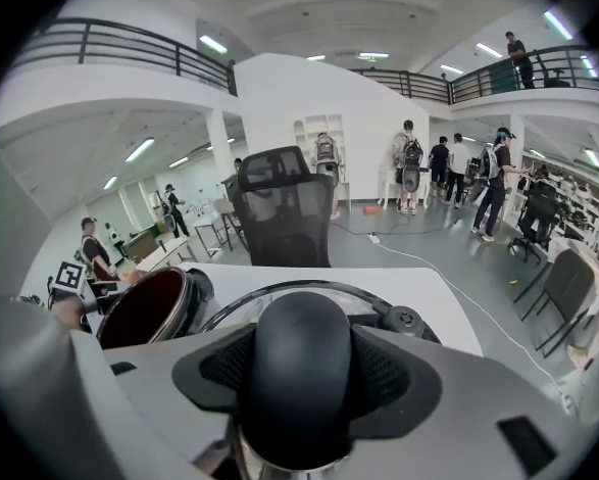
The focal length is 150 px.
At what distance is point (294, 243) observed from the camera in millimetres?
806

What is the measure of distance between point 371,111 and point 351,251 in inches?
114.33

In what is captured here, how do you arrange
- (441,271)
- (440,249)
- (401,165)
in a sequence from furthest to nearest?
(401,165), (440,249), (441,271)

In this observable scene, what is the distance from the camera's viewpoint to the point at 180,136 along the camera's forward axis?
3.377m

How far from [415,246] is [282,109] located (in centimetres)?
356.6

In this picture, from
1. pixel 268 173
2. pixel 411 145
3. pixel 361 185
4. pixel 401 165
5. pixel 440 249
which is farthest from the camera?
pixel 361 185

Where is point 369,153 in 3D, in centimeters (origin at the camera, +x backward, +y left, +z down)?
(-287.1, -146.1, -183.9)

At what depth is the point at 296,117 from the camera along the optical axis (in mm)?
2777

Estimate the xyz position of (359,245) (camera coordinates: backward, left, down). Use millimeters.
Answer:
(-2020, -821, 72)

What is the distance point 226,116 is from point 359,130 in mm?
2876

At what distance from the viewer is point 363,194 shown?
332.8 centimetres

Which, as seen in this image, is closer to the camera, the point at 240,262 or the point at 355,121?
the point at 240,262

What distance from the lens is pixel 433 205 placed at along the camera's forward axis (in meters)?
2.843

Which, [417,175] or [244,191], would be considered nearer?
[244,191]

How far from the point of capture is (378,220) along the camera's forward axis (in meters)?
2.583

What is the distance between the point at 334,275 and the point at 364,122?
3.494m

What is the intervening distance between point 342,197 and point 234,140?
476.0 centimetres

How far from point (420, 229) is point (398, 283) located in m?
2.447

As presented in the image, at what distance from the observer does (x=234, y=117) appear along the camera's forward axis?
9.870 feet

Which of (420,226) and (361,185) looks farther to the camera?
(361,185)

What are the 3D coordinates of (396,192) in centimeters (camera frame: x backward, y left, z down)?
(-309.3, -218.5, -110.5)

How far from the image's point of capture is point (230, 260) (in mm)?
2174

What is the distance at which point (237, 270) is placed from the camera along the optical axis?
585 millimetres
